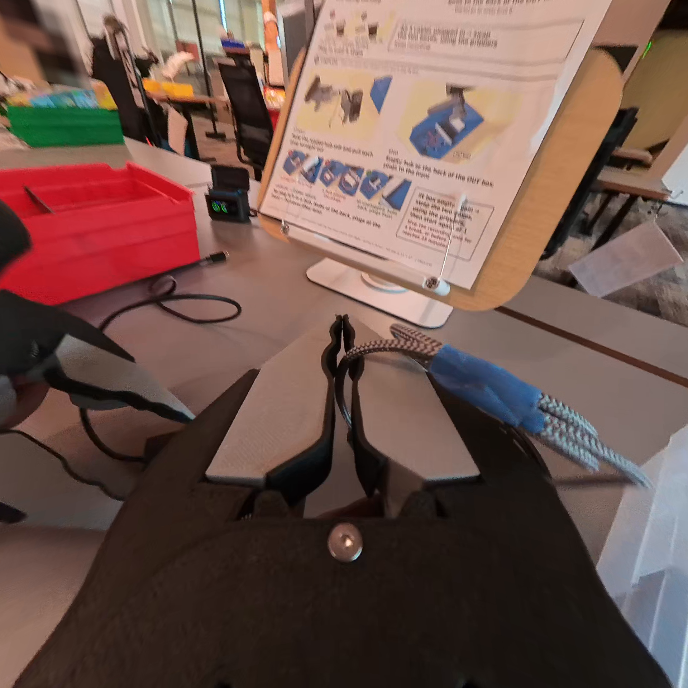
1. I need to know which of the surface at (118, 639) and the surface at (369, 30) is farther from the camera.
The surface at (369, 30) is further.
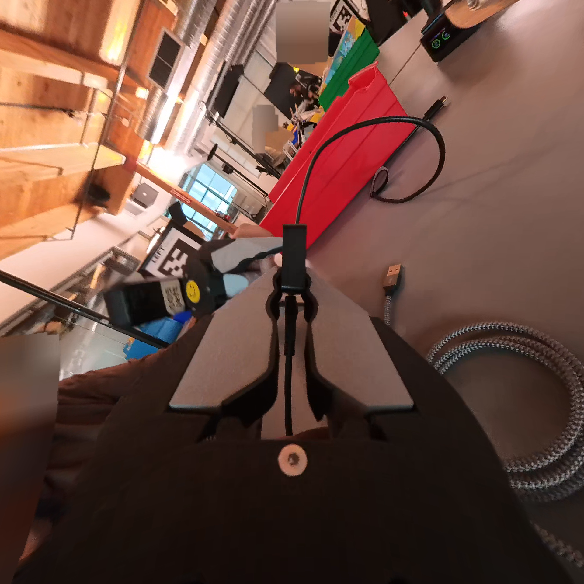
2. I need to know which of the surface at (17, 136) and the surface at (265, 419) is farther from the camera.
The surface at (17, 136) is further.
